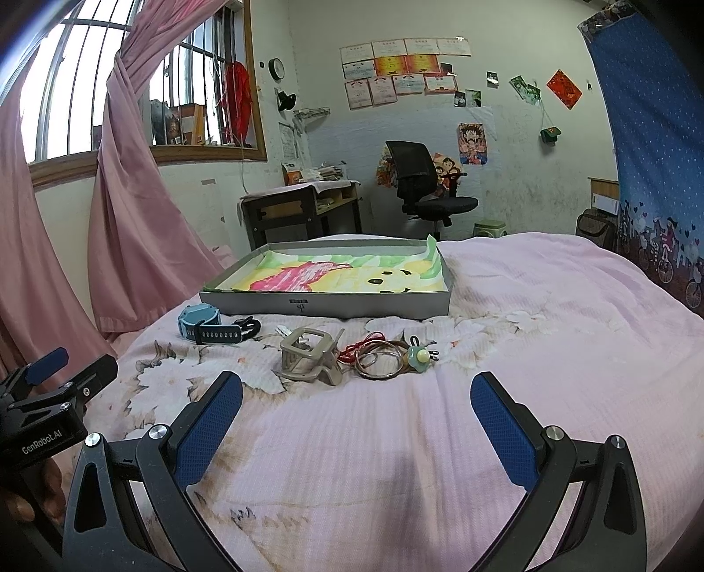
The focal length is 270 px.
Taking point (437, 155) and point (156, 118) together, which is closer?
point (156, 118)

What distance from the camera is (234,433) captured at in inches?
5.92

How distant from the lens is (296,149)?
6.171 ft

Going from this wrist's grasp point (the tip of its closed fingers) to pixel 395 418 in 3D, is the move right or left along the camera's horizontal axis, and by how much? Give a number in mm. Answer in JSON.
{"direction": "right", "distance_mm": 26}

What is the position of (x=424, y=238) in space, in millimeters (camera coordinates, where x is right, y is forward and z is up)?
(617, 2266, 513)

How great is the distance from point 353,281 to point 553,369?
31.1 centimetres

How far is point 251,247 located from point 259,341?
1.16m

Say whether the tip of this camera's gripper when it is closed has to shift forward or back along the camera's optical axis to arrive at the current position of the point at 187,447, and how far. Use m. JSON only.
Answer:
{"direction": "back", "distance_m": 0.068}

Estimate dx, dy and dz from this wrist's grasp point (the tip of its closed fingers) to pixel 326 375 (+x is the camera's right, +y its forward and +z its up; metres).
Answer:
(-0.025, 0.102, -0.032)

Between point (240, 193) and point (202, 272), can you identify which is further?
point (240, 193)

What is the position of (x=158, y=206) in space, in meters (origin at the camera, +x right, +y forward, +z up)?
(-0.570, 0.606, 0.266)

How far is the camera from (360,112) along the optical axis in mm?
1918

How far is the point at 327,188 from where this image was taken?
4.152 ft

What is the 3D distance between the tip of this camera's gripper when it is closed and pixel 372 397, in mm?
70

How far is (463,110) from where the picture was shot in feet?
5.68

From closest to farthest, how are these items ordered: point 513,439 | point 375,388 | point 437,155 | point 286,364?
point 513,439
point 375,388
point 286,364
point 437,155

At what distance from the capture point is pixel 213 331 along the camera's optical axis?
24.6 cm

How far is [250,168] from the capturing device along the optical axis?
129.3 cm

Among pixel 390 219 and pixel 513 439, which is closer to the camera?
pixel 513 439

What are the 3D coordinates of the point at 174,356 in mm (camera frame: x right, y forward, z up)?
(-193, 239, -64)

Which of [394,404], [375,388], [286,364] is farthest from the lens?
[286,364]

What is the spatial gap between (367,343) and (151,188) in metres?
0.77

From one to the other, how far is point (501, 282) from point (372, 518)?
37.4cm

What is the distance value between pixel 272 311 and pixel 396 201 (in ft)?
6.86

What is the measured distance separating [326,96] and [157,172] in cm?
194.1

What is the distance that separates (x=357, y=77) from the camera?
1772 millimetres

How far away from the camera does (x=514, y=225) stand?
203.8 centimetres
